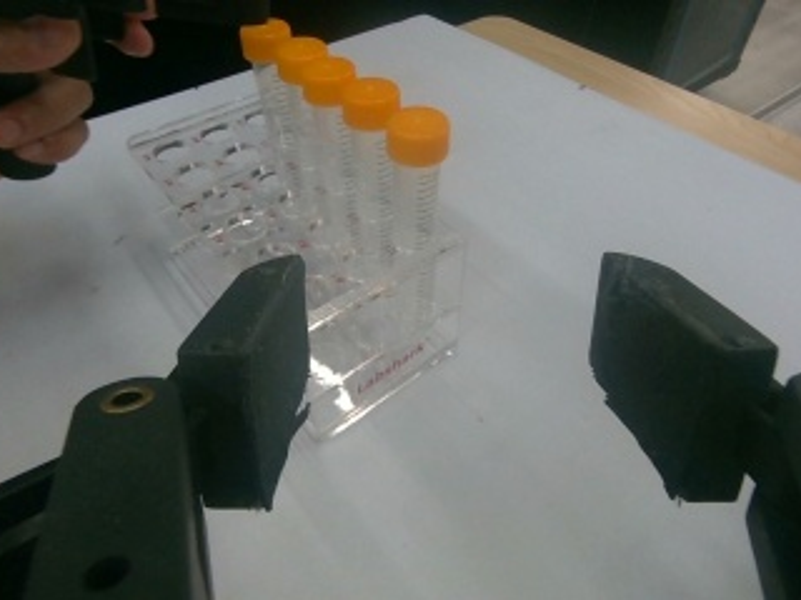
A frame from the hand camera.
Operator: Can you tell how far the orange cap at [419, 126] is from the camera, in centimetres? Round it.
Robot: 17 centimetres
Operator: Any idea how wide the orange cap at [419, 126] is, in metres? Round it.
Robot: 0.02 metres
